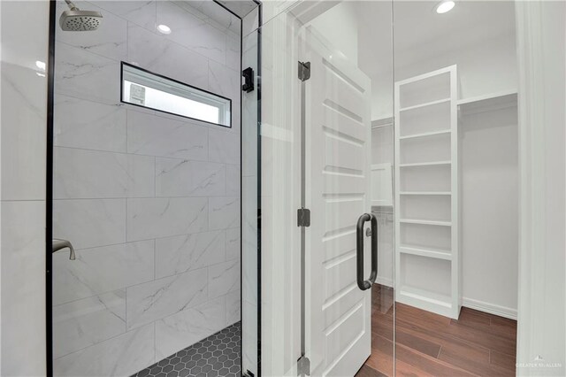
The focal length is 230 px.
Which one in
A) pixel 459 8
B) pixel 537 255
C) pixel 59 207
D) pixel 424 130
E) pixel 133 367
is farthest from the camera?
pixel 424 130

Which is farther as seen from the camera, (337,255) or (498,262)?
(498,262)

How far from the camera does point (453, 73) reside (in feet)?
6.61

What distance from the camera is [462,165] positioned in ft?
7.04

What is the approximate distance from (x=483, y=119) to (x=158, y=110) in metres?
2.73

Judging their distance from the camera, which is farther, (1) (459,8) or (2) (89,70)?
(1) (459,8)

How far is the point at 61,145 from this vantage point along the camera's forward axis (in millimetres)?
1240

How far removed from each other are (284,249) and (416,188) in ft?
6.26

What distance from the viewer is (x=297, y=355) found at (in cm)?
115

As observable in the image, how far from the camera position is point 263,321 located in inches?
46.2

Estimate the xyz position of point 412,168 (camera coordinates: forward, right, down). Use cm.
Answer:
(241, 138, -21)

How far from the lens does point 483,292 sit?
2.02m

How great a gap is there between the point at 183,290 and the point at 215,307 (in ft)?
1.15

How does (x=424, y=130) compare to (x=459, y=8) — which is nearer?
(x=459, y=8)

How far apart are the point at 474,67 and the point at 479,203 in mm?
1238

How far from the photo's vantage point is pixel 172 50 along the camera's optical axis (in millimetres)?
1728

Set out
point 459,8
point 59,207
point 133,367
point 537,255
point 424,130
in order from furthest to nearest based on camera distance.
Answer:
1. point 424,130
2. point 459,8
3. point 133,367
4. point 59,207
5. point 537,255

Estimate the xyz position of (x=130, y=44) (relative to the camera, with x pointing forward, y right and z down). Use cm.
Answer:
(152, -102, -96)

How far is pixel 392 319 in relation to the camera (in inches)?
60.1

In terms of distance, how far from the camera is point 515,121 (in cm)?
188

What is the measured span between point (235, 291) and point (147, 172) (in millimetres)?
1294

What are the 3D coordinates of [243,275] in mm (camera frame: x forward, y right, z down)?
(1275, -222, 491)

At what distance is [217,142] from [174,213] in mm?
702
